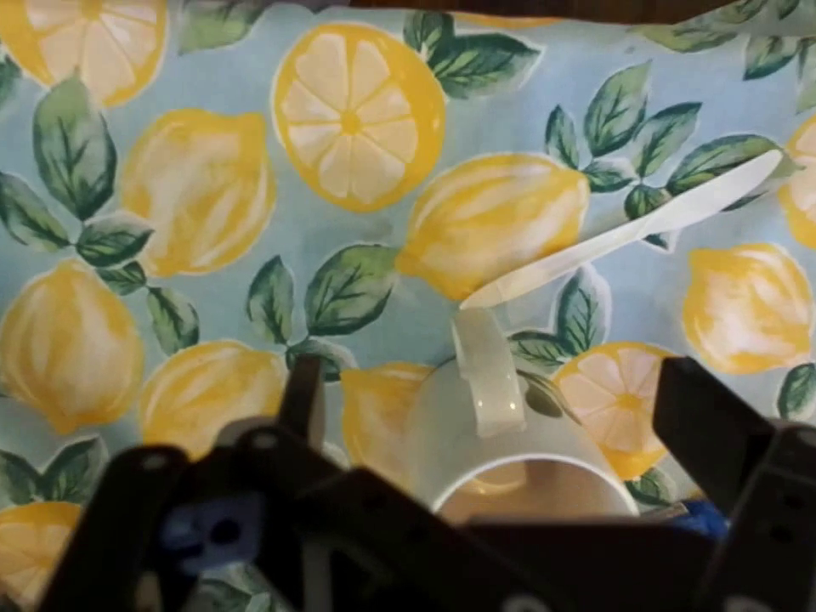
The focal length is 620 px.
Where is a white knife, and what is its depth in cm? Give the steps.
Pixel: (697, 205)
Edge pixels: (475, 307), (775, 167)
Apparent size = sqrt((775 - 475)^2 + (307 - 167)^2) = 331 px
True size: about 14.6 cm
Distance = focal length * true size / apparent size = 620 * 14.6 / 331 = 27.3 cm
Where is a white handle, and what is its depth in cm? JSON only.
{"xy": [485, 359], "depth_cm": 26.1}
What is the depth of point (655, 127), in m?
0.276
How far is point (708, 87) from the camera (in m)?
0.271
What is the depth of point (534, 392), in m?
0.293
